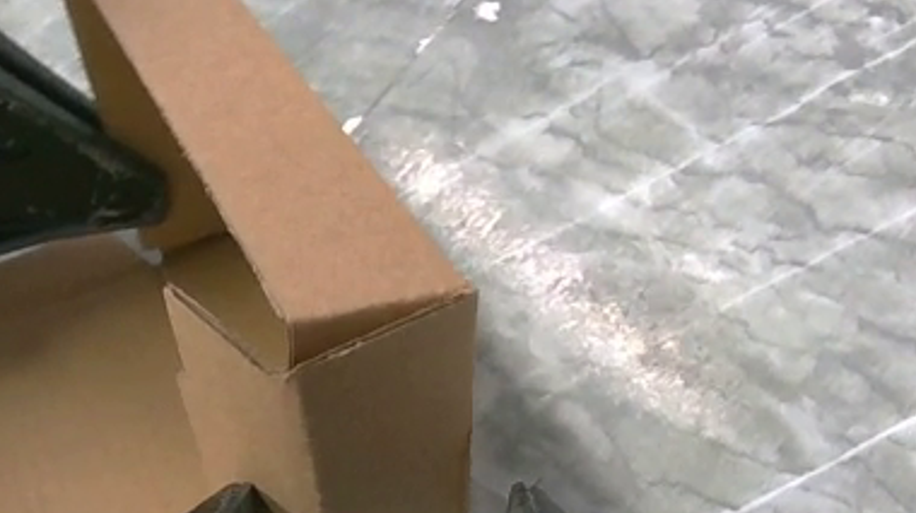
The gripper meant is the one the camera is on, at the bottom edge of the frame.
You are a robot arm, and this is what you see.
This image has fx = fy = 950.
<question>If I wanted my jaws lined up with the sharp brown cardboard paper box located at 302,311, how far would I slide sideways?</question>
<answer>Left by 0.8 centimeters</answer>
